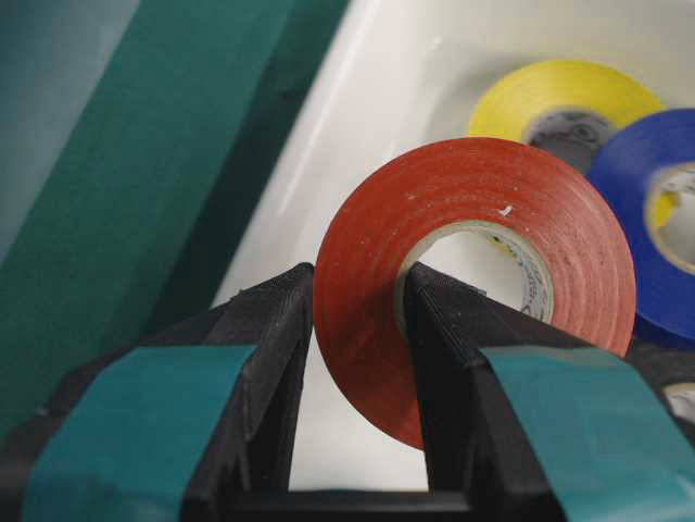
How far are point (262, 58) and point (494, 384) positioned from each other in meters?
0.216

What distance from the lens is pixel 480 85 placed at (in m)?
0.267

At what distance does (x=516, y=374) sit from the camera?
93mm

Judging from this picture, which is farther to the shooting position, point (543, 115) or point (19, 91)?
point (19, 91)

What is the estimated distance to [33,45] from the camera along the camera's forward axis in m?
0.275

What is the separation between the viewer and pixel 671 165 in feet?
0.693

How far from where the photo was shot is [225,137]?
27.1 centimetres

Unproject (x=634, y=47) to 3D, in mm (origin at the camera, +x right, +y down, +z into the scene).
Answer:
(108, -76, 249)

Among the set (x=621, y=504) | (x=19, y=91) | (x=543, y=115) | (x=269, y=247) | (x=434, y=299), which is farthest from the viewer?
(x=19, y=91)

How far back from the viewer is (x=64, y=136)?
27.4 cm

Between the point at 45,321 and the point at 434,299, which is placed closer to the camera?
the point at 434,299

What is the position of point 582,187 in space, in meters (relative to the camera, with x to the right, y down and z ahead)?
(0.051, -0.014, 0.142)

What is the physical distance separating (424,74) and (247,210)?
0.286 ft

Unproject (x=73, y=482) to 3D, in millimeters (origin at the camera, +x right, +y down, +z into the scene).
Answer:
(-34, 29, 89)

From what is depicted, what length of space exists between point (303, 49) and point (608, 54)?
0.384 ft

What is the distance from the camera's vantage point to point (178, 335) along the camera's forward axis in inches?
4.53

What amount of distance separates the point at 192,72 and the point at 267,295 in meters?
0.170

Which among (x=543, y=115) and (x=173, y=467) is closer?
(x=173, y=467)

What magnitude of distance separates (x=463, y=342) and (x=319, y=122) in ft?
0.443

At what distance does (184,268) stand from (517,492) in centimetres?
19.7

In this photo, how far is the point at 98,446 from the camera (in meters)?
0.091

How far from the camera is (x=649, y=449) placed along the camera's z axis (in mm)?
82

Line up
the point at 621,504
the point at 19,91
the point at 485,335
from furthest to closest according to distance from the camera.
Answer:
the point at 19,91, the point at 485,335, the point at 621,504
